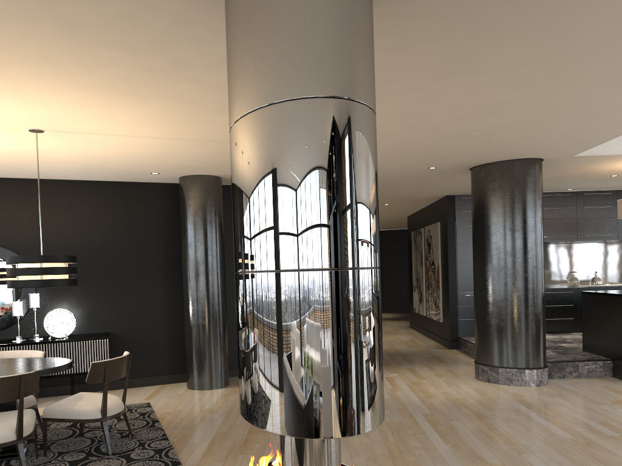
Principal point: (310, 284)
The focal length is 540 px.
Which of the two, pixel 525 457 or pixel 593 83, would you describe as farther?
pixel 525 457

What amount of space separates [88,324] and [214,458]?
3.46 meters

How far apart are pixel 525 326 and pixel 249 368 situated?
205 inches

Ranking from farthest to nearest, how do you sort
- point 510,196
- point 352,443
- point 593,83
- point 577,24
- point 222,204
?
point 222,204 > point 510,196 > point 352,443 > point 593,83 > point 577,24

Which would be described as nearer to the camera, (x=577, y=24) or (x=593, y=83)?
(x=577, y=24)

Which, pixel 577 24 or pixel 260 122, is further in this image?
pixel 577 24

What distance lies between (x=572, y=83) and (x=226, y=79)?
2.40 metres

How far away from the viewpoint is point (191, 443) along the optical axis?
15.4 ft

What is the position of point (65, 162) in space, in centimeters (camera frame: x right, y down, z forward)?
(-264, -132, 579)

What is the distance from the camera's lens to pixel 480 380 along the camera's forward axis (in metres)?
6.87

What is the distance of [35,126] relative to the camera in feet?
14.4

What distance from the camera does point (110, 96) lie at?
3.73 metres

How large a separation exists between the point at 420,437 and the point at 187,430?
85.3 inches

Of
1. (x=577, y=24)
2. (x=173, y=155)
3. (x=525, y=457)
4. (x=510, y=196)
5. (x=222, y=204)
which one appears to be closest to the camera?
(x=577, y=24)

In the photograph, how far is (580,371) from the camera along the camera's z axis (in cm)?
683

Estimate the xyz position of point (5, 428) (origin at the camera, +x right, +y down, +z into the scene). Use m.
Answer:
(-2.22, 1.05, 3.90)

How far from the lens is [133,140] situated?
4946 mm

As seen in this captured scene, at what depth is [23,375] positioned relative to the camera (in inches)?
153

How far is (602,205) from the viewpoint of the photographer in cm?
945

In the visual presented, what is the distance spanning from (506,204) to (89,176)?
5120 millimetres

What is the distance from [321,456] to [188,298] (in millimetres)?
4957

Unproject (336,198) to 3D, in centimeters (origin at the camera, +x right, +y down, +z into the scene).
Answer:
(9, -30, 186)

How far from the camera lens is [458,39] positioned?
296 centimetres
